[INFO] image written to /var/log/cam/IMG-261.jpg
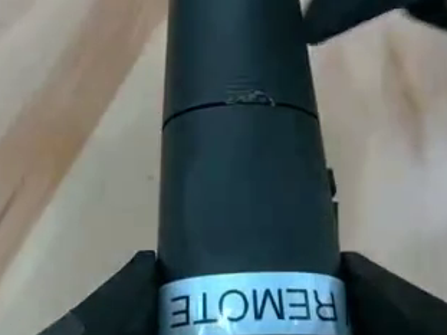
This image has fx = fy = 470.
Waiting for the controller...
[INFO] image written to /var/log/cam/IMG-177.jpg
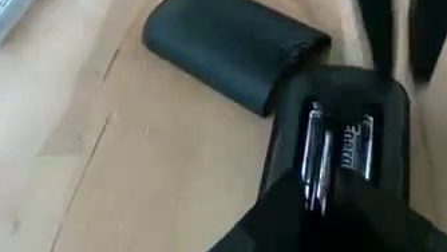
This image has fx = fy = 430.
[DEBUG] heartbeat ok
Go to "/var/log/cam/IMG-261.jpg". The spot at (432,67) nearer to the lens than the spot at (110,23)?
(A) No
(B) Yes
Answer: (A) No
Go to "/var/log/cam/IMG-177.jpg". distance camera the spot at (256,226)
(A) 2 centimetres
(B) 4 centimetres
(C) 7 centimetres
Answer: (C) 7 centimetres
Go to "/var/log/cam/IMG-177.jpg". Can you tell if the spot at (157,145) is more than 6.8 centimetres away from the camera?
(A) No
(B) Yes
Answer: (B) Yes
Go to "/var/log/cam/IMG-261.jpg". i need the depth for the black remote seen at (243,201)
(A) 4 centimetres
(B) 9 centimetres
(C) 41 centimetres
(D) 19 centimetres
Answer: (B) 9 centimetres
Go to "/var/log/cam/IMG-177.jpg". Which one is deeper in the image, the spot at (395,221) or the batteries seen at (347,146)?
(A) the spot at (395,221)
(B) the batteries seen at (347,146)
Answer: (B) the batteries seen at (347,146)
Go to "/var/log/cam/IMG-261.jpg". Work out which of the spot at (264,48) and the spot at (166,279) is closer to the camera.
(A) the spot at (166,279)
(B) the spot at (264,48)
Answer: (A) the spot at (166,279)
